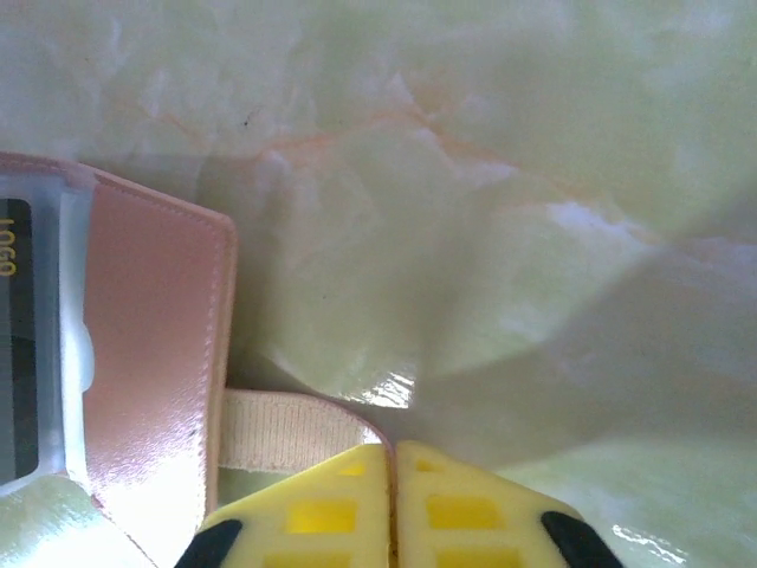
Relative to the jaws, the side-to-side position of the black card located at x=18, y=343 is 9.8 centimetres left.
Only counting the approach direction, the black card located at x=18, y=343 is forward of the fingertip plane by 3.4 centimetres.
